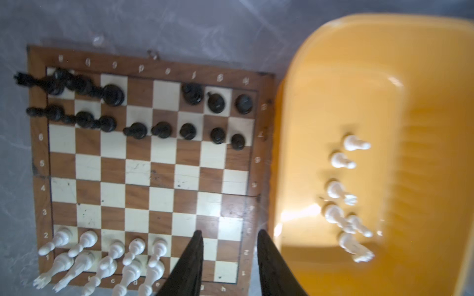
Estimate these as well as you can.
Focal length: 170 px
Suppose the image is cut in two down the middle and only the right piece is saved. Is the part of the yellow tub at column 379, row 80 in the saved piece? Format: JSON

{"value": "yes"}

If the wrist turned the camera away from the board at column 148, row 188, would it be turning right or left? Format: JSON

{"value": "right"}

